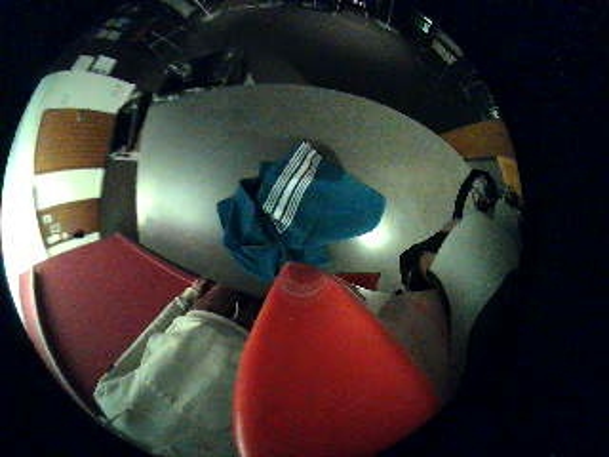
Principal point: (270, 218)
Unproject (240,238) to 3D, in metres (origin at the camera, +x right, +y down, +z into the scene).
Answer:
(-0.074, 0.051, 0.363)

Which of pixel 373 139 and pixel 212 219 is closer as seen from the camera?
pixel 373 139

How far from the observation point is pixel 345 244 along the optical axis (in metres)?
0.339

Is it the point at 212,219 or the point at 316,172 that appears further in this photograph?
the point at 212,219

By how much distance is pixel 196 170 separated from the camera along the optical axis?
1.352ft

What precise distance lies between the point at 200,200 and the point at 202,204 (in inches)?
0.54

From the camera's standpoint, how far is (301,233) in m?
0.331

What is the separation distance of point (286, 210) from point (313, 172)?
104 mm

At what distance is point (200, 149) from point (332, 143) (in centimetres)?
36.5

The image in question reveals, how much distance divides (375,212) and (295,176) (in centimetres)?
20.7

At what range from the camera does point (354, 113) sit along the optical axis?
0.266 m

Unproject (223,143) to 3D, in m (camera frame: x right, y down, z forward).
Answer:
(-0.129, -0.207, 0.370)

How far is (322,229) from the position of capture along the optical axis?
1.079 ft

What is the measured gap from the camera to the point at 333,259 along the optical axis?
1.163 feet

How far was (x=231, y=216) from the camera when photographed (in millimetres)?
361

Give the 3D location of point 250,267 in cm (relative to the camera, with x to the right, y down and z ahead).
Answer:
(-5.2, 12.7, 37.0)

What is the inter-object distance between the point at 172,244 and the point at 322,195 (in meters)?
0.563

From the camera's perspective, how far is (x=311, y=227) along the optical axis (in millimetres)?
332

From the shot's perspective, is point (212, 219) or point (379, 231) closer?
point (379, 231)

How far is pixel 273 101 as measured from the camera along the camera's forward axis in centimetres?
30.9

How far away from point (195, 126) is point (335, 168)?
0.429 meters
